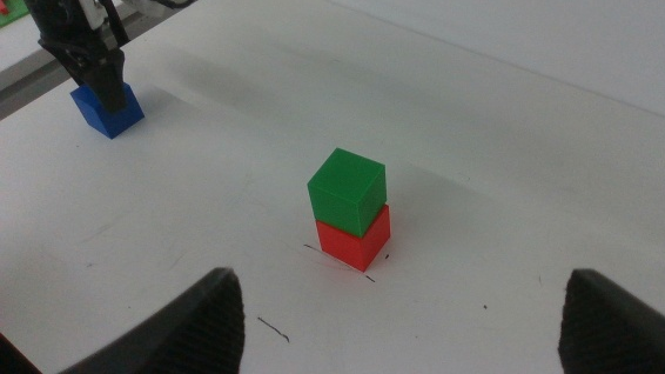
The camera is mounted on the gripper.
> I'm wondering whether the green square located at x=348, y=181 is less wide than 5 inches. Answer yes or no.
yes
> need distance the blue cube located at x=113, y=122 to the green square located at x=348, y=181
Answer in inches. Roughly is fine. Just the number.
13
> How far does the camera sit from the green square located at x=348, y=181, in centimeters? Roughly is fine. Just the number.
46
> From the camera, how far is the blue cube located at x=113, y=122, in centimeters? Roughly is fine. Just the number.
63
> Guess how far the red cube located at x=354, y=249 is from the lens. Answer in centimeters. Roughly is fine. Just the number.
49
